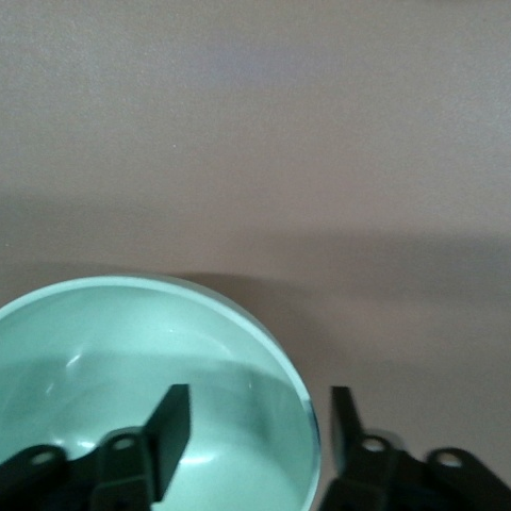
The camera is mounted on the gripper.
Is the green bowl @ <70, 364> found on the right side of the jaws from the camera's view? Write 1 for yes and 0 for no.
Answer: 0
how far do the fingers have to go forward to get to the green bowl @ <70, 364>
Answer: 0.8 in
